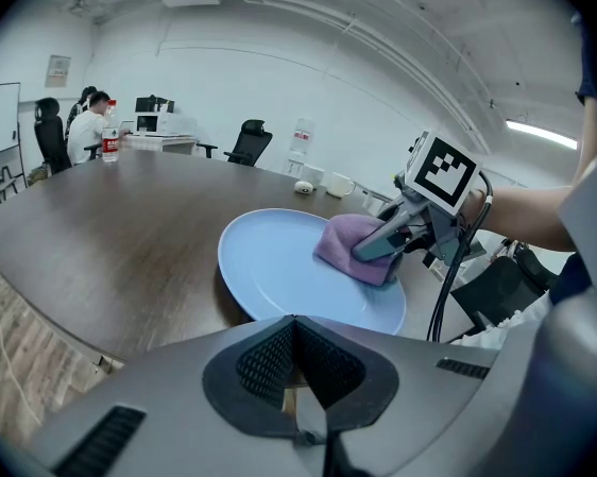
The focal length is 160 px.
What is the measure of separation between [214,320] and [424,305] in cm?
33.5

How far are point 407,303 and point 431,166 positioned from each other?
21.7cm

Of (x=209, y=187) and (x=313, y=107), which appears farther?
(x=313, y=107)

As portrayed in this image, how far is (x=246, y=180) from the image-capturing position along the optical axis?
0.516 meters

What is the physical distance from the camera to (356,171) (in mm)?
2719

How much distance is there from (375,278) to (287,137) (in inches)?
107.25

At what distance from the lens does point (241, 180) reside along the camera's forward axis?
496 mm

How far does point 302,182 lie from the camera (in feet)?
1.865

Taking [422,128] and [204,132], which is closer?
[204,132]

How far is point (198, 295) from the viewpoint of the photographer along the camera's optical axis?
139 millimetres

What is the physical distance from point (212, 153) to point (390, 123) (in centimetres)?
323.3

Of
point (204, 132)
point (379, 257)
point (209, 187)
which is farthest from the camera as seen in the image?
point (204, 132)

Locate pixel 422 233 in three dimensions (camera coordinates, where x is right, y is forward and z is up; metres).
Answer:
(0.149, 0.168, 0.007)

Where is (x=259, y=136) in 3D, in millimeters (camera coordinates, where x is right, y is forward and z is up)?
(-437, 1642, 1179)

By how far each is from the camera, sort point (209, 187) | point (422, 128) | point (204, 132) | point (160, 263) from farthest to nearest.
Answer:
point (422, 128) > point (204, 132) > point (209, 187) > point (160, 263)

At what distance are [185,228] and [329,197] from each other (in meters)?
0.570

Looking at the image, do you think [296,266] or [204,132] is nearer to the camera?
[296,266]

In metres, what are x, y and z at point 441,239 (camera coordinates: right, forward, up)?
(0.161, 0.148, -0.001)

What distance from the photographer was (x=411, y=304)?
0.772ft

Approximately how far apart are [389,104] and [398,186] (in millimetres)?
3540

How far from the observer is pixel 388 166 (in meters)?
2.752

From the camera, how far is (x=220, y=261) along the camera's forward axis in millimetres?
137

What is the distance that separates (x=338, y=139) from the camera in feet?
8.018
